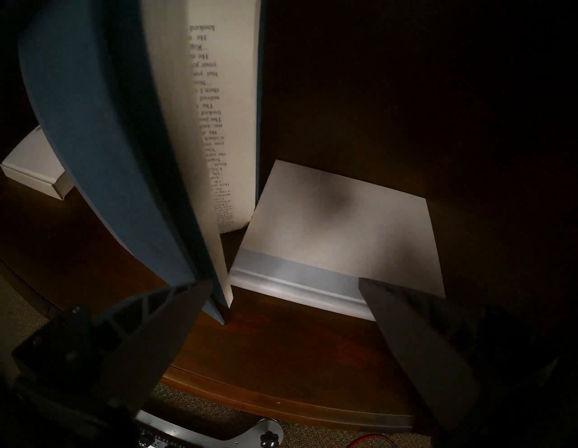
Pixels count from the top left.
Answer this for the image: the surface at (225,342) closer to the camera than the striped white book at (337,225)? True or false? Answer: True
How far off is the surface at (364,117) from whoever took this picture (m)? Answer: 0.252 meters
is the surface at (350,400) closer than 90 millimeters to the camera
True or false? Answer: False
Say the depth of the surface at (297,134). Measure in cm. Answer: 29.1 centimeters
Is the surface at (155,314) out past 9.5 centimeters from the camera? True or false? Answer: False
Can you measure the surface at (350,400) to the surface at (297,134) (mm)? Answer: 306 millimeters
